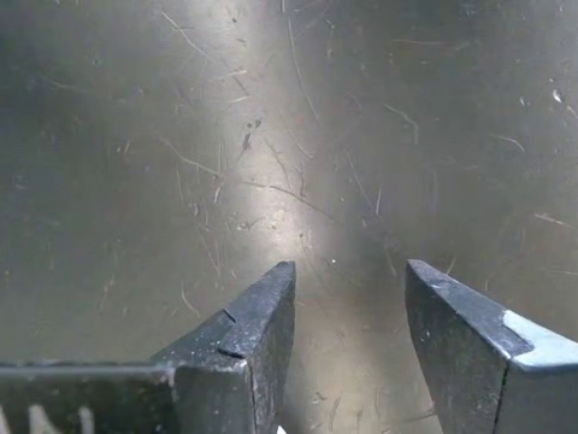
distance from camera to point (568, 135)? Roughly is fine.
Somewhere near 19 centimetres.
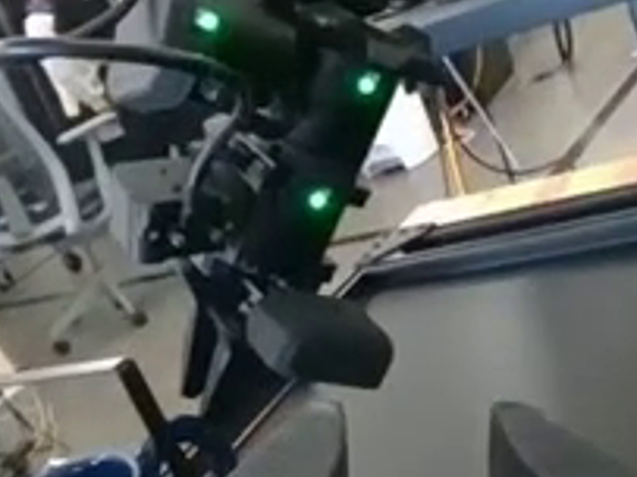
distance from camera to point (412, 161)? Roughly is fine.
Somewhere near 435 centimetres.
